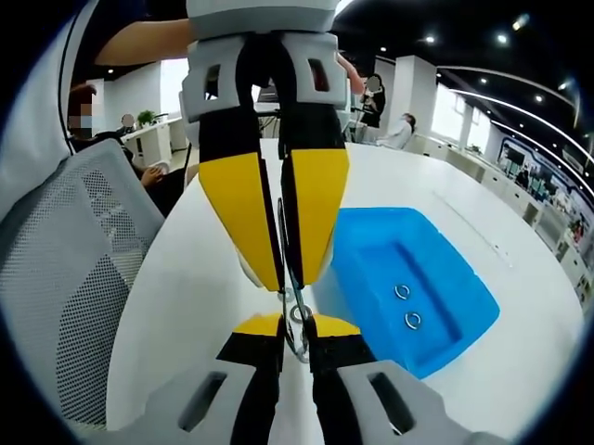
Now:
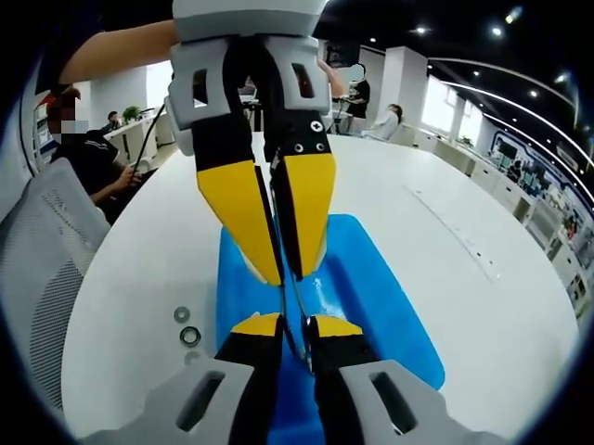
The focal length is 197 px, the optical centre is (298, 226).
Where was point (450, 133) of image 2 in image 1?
[460, 142]
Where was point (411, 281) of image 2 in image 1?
hidden
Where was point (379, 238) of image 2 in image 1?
hidden
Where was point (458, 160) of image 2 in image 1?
[468, 168]
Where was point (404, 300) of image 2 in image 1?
[464, 263]
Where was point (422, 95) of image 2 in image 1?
[432, 103]
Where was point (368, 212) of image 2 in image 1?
hidden
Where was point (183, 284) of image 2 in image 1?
hidden
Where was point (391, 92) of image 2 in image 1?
[402, 101]
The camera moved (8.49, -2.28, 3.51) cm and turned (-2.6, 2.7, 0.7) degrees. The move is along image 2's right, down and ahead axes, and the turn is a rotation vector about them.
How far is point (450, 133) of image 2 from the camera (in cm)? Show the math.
In image 1: (460, 142)
Lens distortion: too large to triangulate
Depth ≈ 355.5 cm
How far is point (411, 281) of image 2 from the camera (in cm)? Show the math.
In image 1: hidden, so can't triangulate
Depth ≈ 19.1 cm
